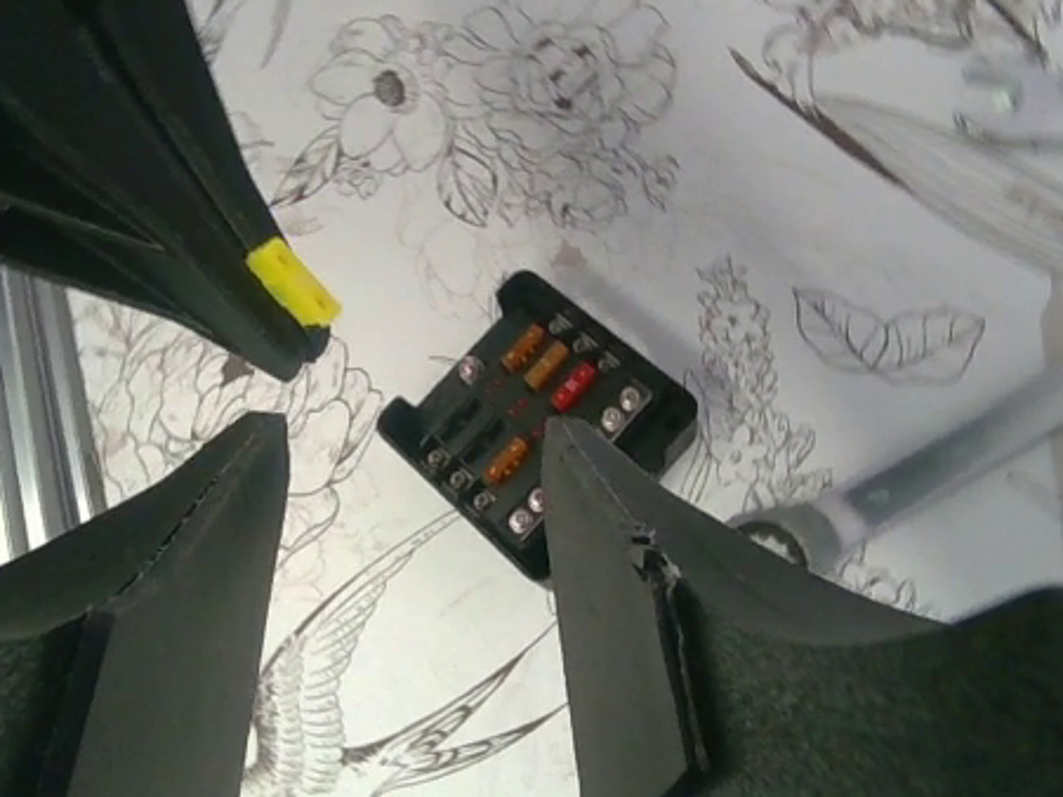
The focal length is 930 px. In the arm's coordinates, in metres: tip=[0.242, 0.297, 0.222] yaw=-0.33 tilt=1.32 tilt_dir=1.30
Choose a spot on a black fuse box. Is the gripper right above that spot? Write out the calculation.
Black fuse box: at (547, 364)
Going straight down, the gripper lands at: (551, 611)
Gap right in the image ~ 0.008 m
Gap up in the image ~ 0.083 m
Image right, in the arm's axes = (cos(yaw), sin(yaw)) = (cos(-0.33), sin(-0.33)) = (0.946, -0.324)
Image up, in the arm's axes = (-sin(yaw), cos(yaw)) = (0.324, 0.946)
Move = gap right * image right + gap up * image up = 0.008 * (0.946, -0.324) + 0.083 * (0.324, 0.946) = (0.034, 0.076) m
New position = tip + move = (0.242, 0.297) + (0.034, 0.076) = (0.276, 0.373) m
Length of the move = sqrt(0.034**2 + 0.076**2) = 0.083 m
Lined up (within 0.02 m)? 0.083 >= 0.02, so no
